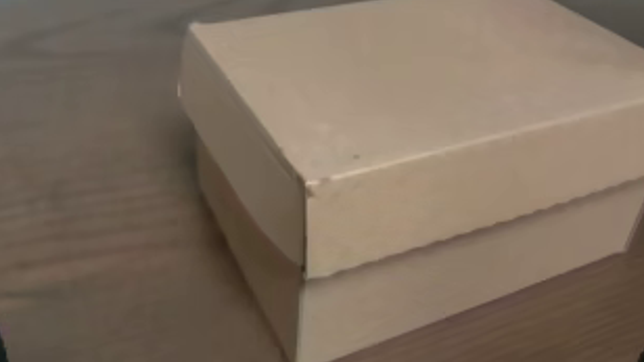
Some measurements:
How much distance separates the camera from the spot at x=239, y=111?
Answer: 10.6 inches
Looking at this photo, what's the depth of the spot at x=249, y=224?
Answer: 12.0 inches
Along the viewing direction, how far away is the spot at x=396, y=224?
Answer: 10.0 inches
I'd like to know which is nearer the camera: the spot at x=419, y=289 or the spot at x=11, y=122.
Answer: the spot at x=419, y=289
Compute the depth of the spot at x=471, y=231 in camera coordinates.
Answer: 11.0 inches
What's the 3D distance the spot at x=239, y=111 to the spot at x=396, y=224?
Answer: 3.0 inches
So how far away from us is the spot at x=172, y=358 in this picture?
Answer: 11.7 inches
